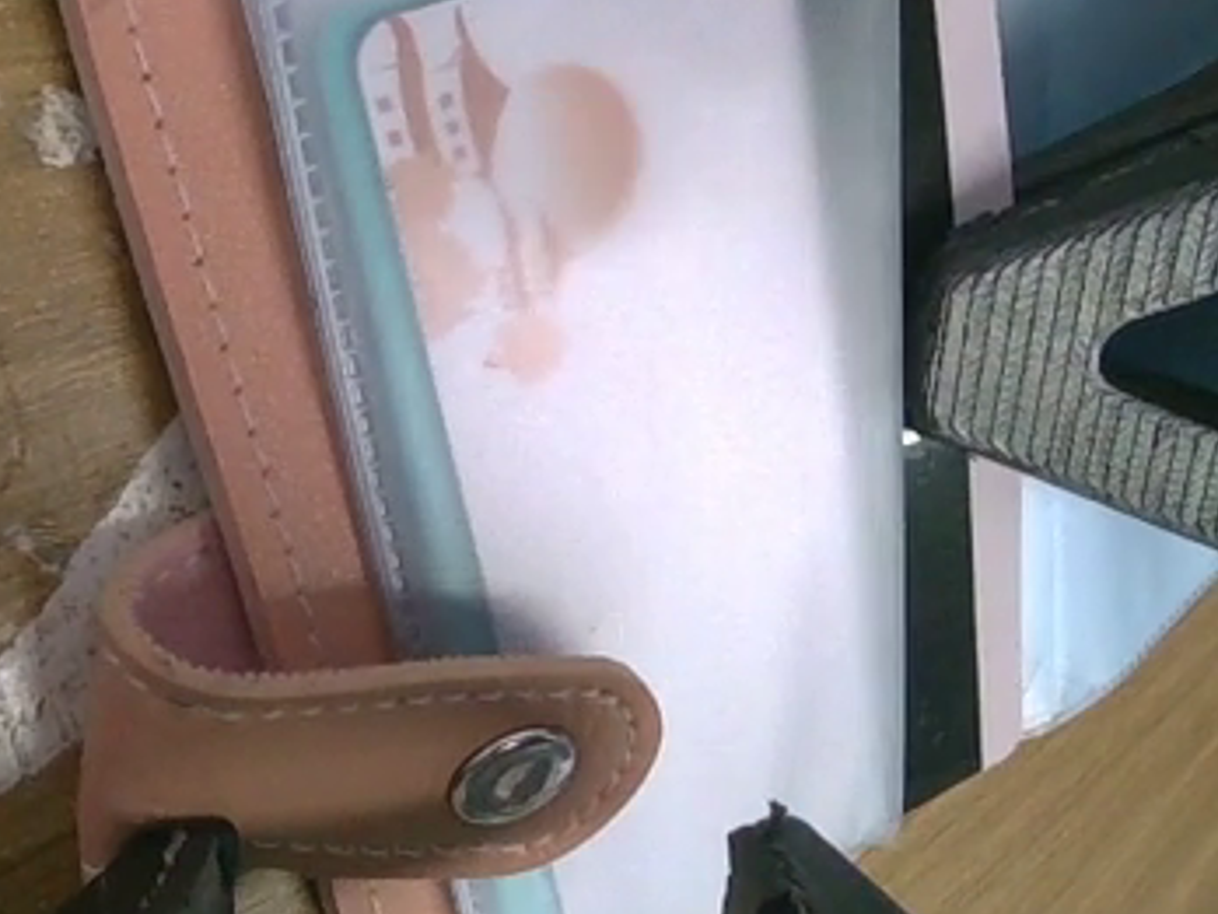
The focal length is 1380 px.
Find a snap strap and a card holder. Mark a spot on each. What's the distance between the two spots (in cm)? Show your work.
Snap strap: pixel (362, 754), depth ≈ 9.1 cm
Card holder: pixel (169, 85), depth ≈ 8.4 cm
Offset in the image plane ≈ 4.4 cm
Depth offset = 9.1 - 8.4 = 0.7 cm
Distance = √(offset in the image plane² + depth offset²) = √(4.4² + 0.7²) = 4.5 cm
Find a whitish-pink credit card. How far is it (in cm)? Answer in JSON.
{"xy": [698, 478], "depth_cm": 10.9}
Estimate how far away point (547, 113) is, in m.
0.10
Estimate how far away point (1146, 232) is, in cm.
10.6
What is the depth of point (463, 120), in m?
0.09
